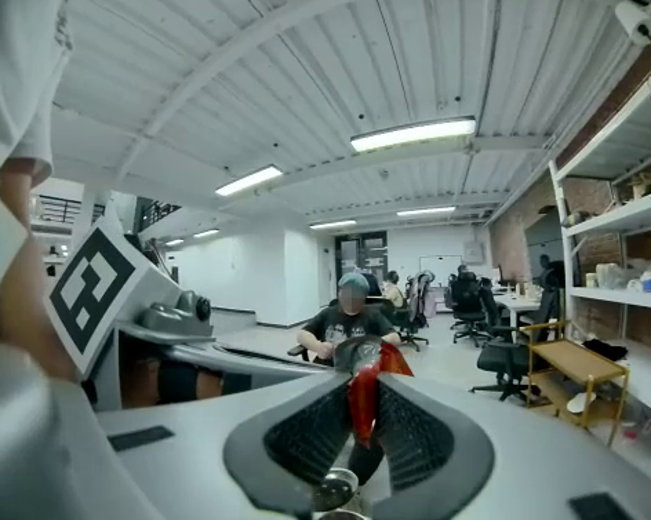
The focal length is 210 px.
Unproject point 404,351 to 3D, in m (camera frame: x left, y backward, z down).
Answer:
(-1.176, -2.834, 1.398)

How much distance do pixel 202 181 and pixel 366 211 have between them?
3.347 metres

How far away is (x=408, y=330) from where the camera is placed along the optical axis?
9.657 ft

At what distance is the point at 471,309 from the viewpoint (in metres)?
2.927

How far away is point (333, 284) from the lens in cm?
548.0

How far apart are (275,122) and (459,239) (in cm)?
438.5

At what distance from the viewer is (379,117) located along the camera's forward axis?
1.991 m

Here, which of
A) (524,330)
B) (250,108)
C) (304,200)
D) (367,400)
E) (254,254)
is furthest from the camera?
(254,254)

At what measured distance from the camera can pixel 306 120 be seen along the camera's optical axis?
2.129m

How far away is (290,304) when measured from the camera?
16.000 ft

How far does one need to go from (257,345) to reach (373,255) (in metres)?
3.290

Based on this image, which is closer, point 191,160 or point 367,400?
point 367,400

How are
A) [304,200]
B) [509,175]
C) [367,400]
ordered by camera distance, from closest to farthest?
[367,400]
[509,175]
[304,200]

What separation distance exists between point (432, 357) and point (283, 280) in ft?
11.525

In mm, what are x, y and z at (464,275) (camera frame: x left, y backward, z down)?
(-2477, -3208, 254)

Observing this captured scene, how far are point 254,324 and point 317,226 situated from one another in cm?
290.7

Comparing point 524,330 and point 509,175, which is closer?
point 524,330

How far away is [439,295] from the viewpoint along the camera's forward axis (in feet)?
14.037

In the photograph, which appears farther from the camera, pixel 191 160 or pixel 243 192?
pixel 243 192

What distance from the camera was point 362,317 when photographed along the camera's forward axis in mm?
1317

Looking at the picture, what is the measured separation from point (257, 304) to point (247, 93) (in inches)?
175.30

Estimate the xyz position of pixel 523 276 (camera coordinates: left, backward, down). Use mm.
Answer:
(-3335, -2560, 241)

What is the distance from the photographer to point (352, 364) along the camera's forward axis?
100 millimetres
